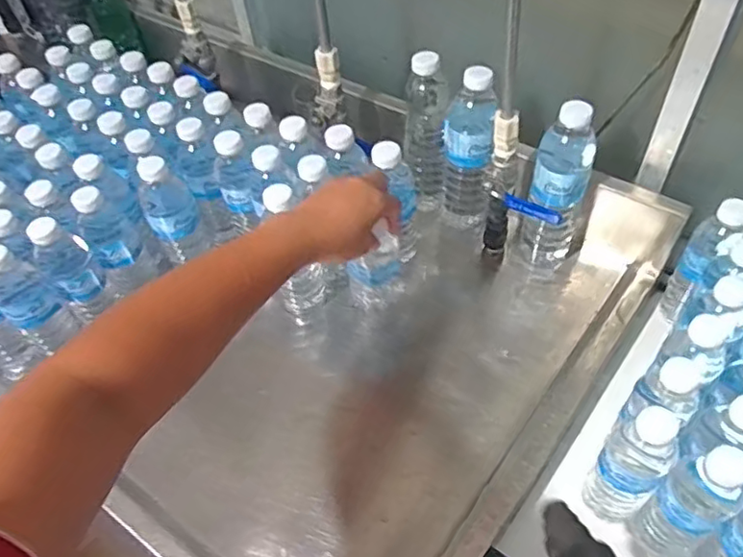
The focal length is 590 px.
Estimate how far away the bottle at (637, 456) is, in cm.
54.8
